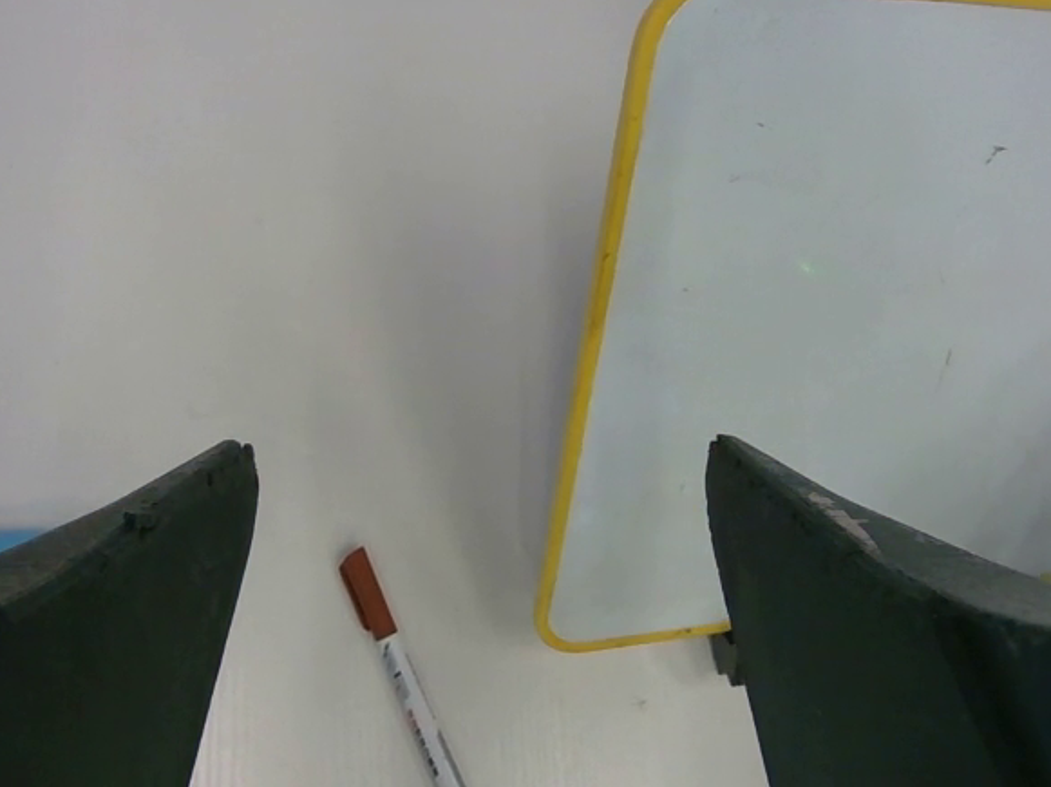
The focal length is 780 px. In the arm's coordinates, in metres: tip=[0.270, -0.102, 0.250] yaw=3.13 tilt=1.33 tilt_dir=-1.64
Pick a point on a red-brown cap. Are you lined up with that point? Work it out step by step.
Red-brown cap: pixel (366, 596)
Going straight down, the gripper lands at: (377, 611)
Gap right in the picture ≈ -0.005 m
Gap up in the picture ≈ 0.007 m
Picture right, in the arm's axes = (cos(yaw), sin(yaw)) = (cos(3.13), sin(3.13)) = (-1.000, 0.012)
Picture up, in the arm's axes = (-sin(yaw), cos(yaw)) = (-0.012, -1.000)
Move = gap right * picture right + gap up * picture up = -0.005 * (-1.000, 0.012) + 0.007 * (-0.012, -1.000) = (0.005, -0.007) m
Goal = tip + move = (0.270, -0.102) + (0.005, -0.007) = (0.275, -0.109) m
Distance to move = sqrt(0.005^2 + (-0.007)^2) = 0.009 m
Lined up (within 0.02 m)? 0.009 < 0.02, so yes
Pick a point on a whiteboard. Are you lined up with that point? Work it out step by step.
Whiteboard: pixel (919, 297)
Going straight down, the gripper lands at: (377, 611)
Gap right in the picture ≈ 0.181 m
Gap up in the picture ≈ 0.095 m
Picture right, in the arm's axes = (cos(yaw), sin(yaw)) = (cos(3.13), sin(3.13)) = (-1.000, 0.012)
Picture up, in the arm's axes = (-sin(yaw), cos(yaw)) = (-0.012, -1.000)
Move = gap right * picture right + gap up * picture up = 0.181 * (-1.000, 0.012) + 0.095 * (-0.012, -1.000) = (-0.182, -0.093) m
Goal = tip + move = (0.270, -0.102) + (-0.182, -0.093) = (0.088, -0.195) m
Distance to move = sqrt((-0.182)^2 + (-0.093)^2) = 0.204 m
Lined up (within 0.02 m)? 0.204 >= 0.02, so no
